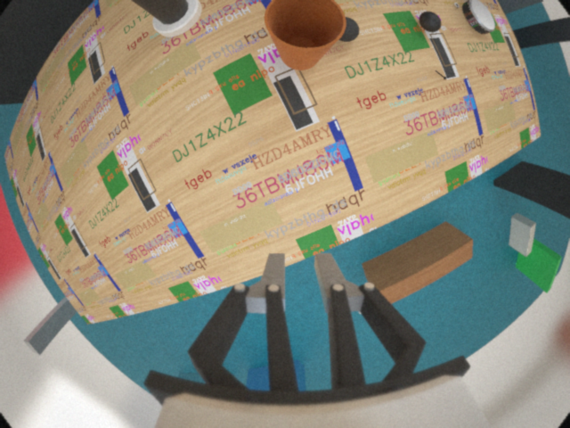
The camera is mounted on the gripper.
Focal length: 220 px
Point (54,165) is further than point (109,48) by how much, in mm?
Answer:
About 78 millimetres
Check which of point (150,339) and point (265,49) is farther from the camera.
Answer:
Point (150,339)
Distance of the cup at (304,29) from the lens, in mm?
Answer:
About 233 millimetres
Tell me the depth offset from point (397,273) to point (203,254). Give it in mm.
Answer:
About -784 millimetres
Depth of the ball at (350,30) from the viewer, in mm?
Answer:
About 220 millimetres
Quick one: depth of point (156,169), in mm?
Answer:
About 331 millimetres
